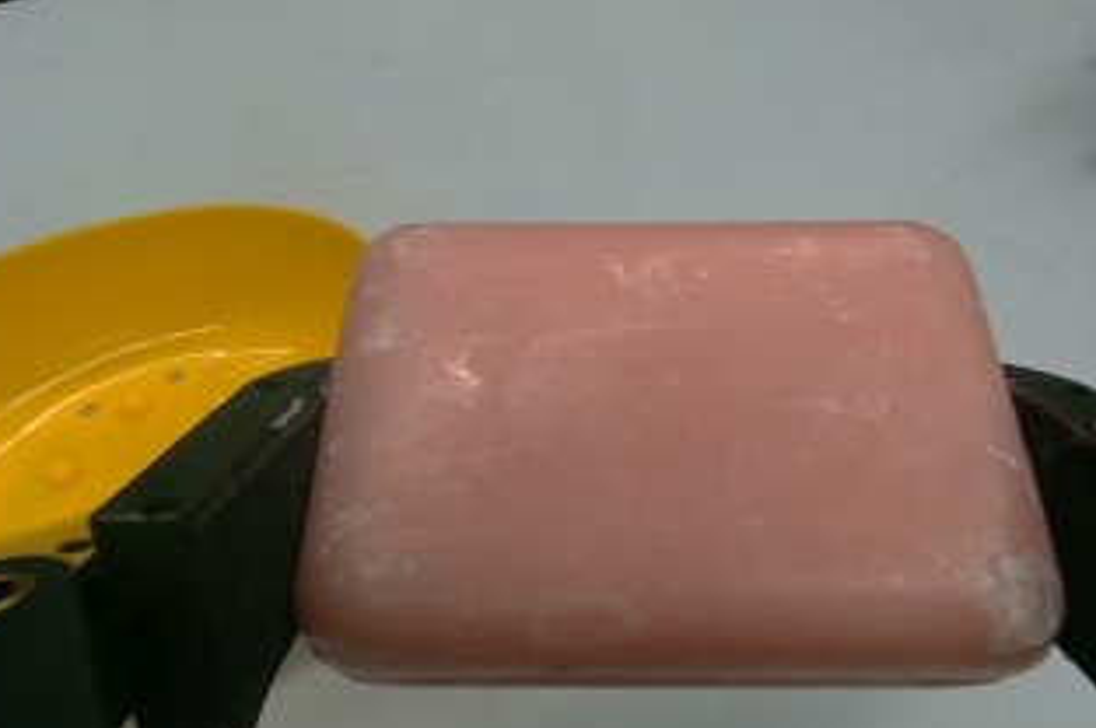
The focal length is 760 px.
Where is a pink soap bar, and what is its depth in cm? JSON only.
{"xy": [670, 481], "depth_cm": 7.4}
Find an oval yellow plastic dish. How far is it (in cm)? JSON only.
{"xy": [36, 369], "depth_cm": 18.1}
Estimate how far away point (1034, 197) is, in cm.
28.1
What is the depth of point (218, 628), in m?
0.065
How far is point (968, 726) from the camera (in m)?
0.173
